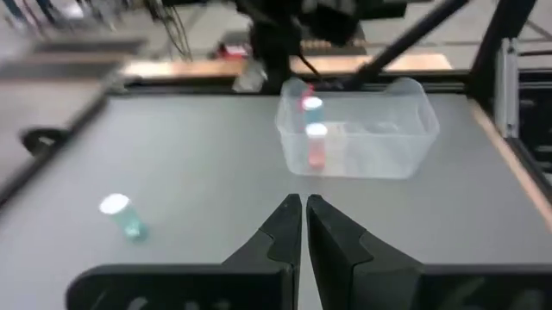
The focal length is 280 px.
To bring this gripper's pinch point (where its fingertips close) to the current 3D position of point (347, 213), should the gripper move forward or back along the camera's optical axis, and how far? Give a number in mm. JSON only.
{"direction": "forward", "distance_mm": 240}

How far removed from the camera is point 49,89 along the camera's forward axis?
2458 millimetres

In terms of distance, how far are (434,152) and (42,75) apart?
136.43 inches

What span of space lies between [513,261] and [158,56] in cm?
308.2

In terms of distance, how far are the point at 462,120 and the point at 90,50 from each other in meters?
3.66

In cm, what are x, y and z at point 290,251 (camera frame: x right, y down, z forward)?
(0.3, 2.1, 6.3)

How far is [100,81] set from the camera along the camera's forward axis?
98.31 inches

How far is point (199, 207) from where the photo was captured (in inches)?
14.77

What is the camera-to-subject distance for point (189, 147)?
18.35 inches

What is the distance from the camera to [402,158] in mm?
356

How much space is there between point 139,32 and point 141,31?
2.9 centimetres

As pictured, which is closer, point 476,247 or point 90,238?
point 476,247

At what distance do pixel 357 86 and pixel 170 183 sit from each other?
14.40 inches

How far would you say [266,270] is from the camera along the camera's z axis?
0.114ft

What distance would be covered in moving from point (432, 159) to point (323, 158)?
16.6cm

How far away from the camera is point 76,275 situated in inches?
12.64

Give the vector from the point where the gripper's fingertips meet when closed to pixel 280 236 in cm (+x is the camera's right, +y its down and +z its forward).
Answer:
(-1.0, 0.1, -3.9)

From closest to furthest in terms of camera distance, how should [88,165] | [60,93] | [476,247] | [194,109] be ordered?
[476,247] < [88,165] < [194,109] < [60,93]

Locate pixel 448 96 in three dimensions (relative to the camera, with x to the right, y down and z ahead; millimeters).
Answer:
(309, -111, 505)

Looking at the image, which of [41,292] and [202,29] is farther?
[202,29]

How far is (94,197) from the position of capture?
404 millimetres

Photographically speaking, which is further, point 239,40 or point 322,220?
point 239,40

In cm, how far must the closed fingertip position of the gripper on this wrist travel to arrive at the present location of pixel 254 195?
27.8

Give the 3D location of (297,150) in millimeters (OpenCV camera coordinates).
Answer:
(25, -10, 371)

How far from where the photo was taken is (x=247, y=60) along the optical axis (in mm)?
623

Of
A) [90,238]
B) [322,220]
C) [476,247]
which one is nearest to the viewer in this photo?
[322,220]

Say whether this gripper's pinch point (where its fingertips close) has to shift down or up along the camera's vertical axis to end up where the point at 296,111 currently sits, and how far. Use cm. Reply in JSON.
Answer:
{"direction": "up", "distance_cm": 9.6}
